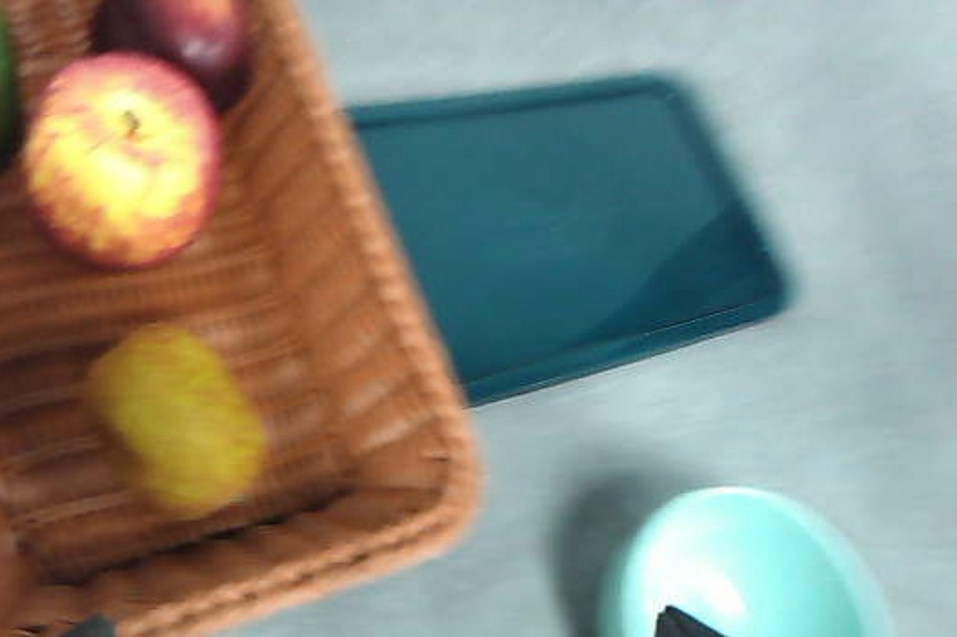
To keep a napkin apart from the dark purple fruit at (x=179, y=28), which side of the photo, left or right, should it be placed on?
a) left b) right
Answer: b)
Counting pixel rows from the top of the image, which of the dark purple fruit at (x=179, y=28) or the apple at (x=122, y=157) has the lower row index?
a) the dark purple fruit b) the apple
Answer: a)
